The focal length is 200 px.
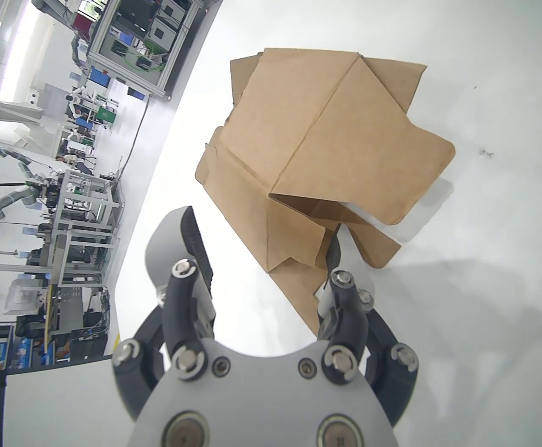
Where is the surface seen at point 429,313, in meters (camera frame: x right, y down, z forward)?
(0.085, 0.045, 0.099)

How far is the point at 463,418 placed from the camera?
7.9 cm

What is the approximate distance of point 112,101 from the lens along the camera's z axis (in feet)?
18.086

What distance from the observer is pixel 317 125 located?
0.105 m

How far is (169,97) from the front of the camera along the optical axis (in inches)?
95.52

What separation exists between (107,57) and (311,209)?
3087 millimetres

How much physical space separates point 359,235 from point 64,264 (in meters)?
3.929

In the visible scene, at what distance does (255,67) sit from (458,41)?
128 mm

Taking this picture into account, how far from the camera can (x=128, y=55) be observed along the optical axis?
6.833ft

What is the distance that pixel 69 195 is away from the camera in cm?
272.7

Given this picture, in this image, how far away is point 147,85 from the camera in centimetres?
225.3

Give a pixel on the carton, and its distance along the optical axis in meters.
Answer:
(322, 139), 0.104 meters

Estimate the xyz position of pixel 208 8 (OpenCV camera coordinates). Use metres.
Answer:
(-0.636, -2.495, 2.142)

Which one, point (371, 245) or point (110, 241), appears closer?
point (371, 245)

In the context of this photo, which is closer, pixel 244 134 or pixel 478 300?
pixel 478 300

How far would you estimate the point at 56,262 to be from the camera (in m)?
2.688

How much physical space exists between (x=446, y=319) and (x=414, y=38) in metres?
0.175

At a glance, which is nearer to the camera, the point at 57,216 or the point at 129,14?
the point at 129,14
